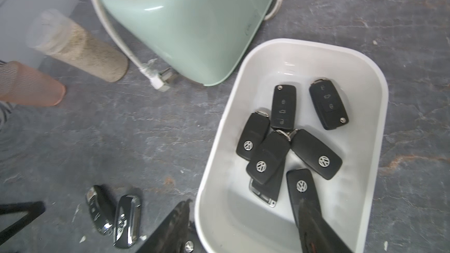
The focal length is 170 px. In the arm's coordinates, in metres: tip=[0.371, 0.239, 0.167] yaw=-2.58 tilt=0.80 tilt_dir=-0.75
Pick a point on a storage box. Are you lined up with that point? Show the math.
Storage box: pixel (376, 112)
Spot straight below the gripper: (272, 181)
Gap right in the picture ≈ 0.116 m
Gap up in the picture ≈ 0.069 m
Picture right, in the arm's axes = (cos(yaw), sin(yaw)) = (cos(-2.58), sin(-2.58)) = (-0.846, -0.533)
Picture up, in the arm's axes = (-sin(yaw), cos(yaw)) = (0.533, -0.846)
Move = gap right × picture right + gap up × picture up = 0.116 × (-0.846, -0.533) + 0.069 × (0.533, -0.846) = (-0.061, -0.120) m
Goal = tip + move = (0.371, 0.239) + (-0.061, -0.120) = (0.310, 0.119) m
Distance to move = √((-0.061)² + (-0.120)²) = 0.135 m
Lined up (within 0.02 m)? 0.135 ≥ 0.02, so no
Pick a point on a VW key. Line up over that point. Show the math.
VW key: pixel (302, 185)
Spot straight below the gripper: (272, 181)
Gap right in the picture ≈ 0.037 m
Gap up in the picture ≈ -0.003 m
Picture right, in the arm's axes = (cos(yaw), sin(yaw)) = (cos(-2.58), sin(-2.58)) = (-0.846, -0.533)
Picture up, in the arm's axes = (-sin(yaw), cos(yaw)) = (0.533, -0.846)
Move = gap right × picture right + gap up × picture up = 0.037 × (-0.846, -0.533) + (-0.003) × (0.533, -0.846) = (-0.033, -0.017) m
Goal = tip + move = (0.371, 0.239) + (-0.033, -0.017) = (0.338, 0.222) m
Distance to move = √((-0.033)² + (-0.017)²) = 0.037 m
Lined up before the move (within 0.02 m)? 0.037 ≥ 0.02, so no
